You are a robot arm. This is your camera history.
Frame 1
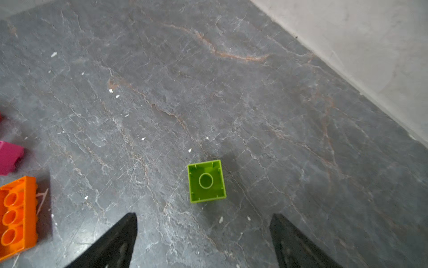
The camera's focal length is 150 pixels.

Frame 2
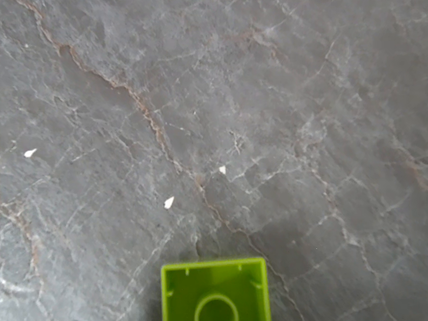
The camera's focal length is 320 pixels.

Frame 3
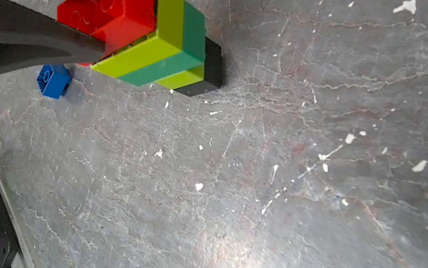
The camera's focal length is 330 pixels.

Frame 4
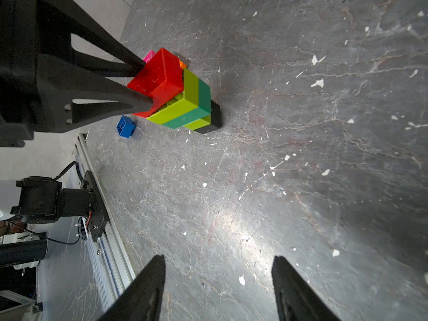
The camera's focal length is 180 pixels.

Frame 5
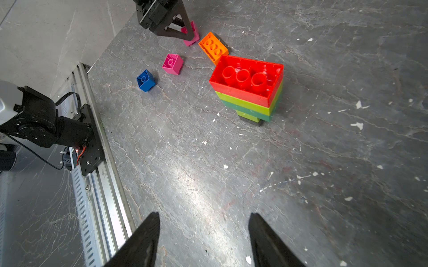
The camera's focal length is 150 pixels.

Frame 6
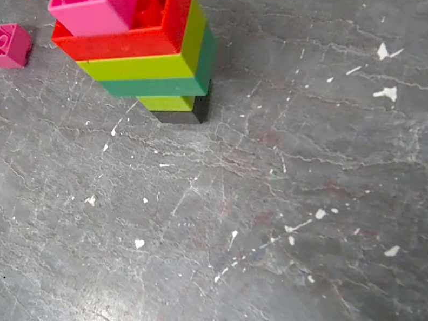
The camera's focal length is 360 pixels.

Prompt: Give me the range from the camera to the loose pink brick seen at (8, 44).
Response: Looks like 319 mm.

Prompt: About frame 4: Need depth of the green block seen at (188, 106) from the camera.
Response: Estimated at 183 mm.

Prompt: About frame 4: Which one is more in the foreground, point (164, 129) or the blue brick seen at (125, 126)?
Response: point (164, 129)

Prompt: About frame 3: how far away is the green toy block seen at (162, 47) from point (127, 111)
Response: The distance is about 151 mm.

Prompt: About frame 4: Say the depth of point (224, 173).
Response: Maybe 228 mm.

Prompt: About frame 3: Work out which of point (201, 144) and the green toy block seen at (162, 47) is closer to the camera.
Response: The green toy block seen at (162, 47) is closer to the camera.

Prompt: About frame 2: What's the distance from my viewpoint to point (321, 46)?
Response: 139 mm.

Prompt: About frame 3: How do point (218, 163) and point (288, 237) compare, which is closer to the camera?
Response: Point (288, 237) is closer to the camera.

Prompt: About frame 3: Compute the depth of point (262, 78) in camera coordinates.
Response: Maybe 230 mm.

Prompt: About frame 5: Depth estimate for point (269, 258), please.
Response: It's roughly 67 mm from the lens.

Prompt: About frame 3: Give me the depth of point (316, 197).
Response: Looks like 192 mm.

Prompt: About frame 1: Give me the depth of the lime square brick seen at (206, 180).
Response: Maybe 140 mm.

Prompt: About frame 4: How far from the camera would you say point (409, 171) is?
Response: Maybe 123 mm.

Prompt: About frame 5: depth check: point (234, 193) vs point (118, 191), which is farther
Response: Point (118, 191) is the more distant one.

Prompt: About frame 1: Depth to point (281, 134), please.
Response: About 172 mm from the camera.

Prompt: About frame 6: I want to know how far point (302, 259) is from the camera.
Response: About 206 mm from the camera.

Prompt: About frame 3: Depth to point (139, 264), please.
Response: Approximately 276 mm.

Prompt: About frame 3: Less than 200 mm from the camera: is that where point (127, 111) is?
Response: no

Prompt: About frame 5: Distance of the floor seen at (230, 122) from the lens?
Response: That's 247 mm.

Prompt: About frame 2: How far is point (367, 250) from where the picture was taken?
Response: The depth is 122 mm.

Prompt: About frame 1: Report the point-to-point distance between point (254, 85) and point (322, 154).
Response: 108 mm

